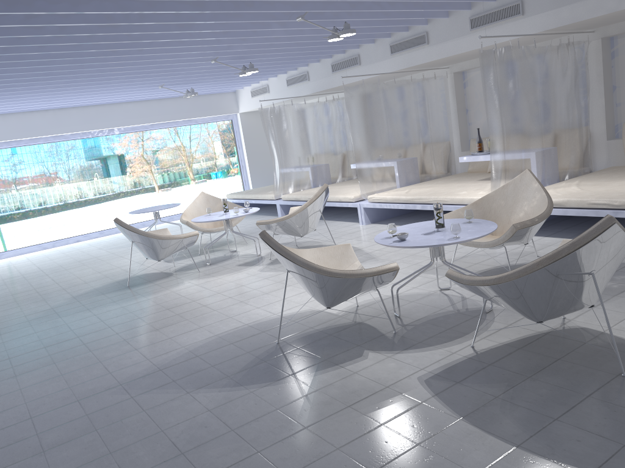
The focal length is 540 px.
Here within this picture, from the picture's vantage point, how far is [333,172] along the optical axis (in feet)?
32.0

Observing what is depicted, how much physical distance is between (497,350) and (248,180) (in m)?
9.62

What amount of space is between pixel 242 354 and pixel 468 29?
5.00 m

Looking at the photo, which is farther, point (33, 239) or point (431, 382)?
point (33, 239)

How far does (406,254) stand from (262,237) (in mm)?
2346

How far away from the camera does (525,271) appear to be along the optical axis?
2497mm

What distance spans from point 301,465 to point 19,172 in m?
10.8

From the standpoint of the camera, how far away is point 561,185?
5.53m

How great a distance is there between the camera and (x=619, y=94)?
21.0 feet

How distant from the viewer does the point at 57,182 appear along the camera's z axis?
1142 centimetres

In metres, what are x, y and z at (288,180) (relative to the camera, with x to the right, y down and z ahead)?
(-0.41, -0.91, 9.26)

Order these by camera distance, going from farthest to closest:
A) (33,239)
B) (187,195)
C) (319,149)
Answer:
(187,195) > (33,239) > (319,149)

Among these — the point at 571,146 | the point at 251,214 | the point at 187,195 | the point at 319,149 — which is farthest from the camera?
the point at 187,195

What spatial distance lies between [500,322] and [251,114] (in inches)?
372

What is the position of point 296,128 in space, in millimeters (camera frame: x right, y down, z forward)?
(-267, -1806, 9283)

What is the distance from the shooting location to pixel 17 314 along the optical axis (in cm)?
540

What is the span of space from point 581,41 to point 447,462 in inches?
224

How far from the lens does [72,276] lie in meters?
6.90

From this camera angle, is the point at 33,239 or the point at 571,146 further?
the point at 33,239

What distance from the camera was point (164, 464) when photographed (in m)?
2.36

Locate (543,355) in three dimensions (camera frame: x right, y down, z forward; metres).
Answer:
(1.20, 0.63, 2.82)

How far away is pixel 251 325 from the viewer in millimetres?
4005

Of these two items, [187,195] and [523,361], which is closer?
[523,361]
